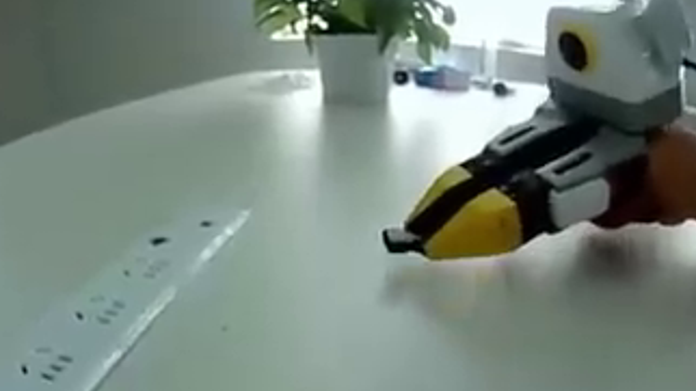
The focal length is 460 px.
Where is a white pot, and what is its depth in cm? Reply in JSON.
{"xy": [357, 74], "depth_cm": 75.4}
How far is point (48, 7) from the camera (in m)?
1.943
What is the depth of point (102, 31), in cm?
201.6
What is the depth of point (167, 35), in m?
2.026
